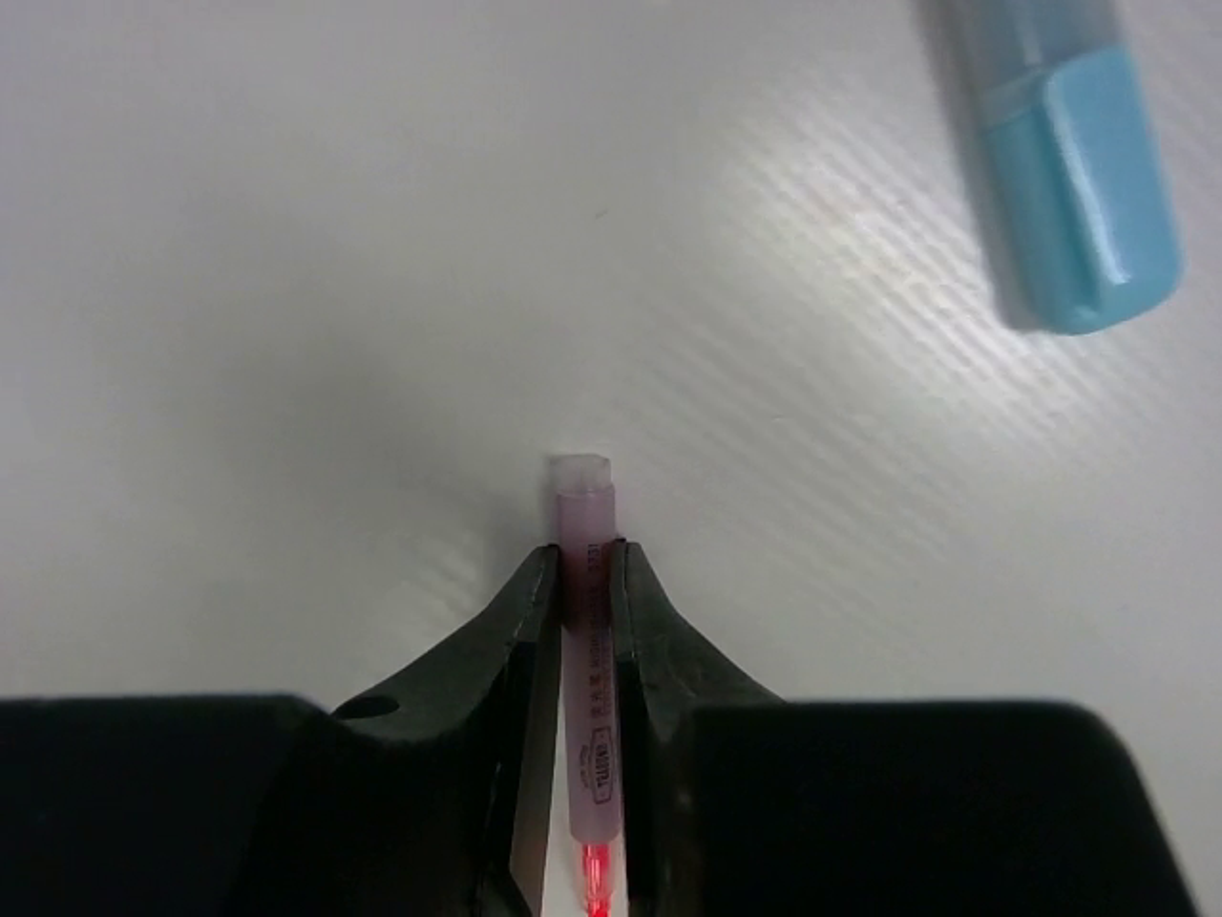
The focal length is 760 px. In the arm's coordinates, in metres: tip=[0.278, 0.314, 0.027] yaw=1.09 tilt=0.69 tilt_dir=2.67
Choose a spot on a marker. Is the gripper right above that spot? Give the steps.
Marker: pixel (583, 476)
Spot straight below the gripper: (588, 561)
Gap right in the image ≈ 0.000 m
Gap up in the image ≈ 0.018 m
Image right, in the arm's axes = (cos(yaw), sin(yaw)) = (cos(1.09), sin(1.09)) = (0.462, 0.887)
Image up, in the arm's axes = (-sin(yaw), cos(yaw)) = (-0.887, 0.462)
Move = gap right × image right + gap up × image up = 0.000 × (0.462, 0.887) + 0.018 × (-0.887, 0.462) = (-0.016, 0.008) m
New position = tip + move = (0.278, 0.314) + (-0.016, 0.008) = (0.262, 0.322) m
Length of the move = √((-0.016)² + 0.008²) = 0.018 m
Lined up (within 0.02 m)? 0.018 < 0.02, so yes
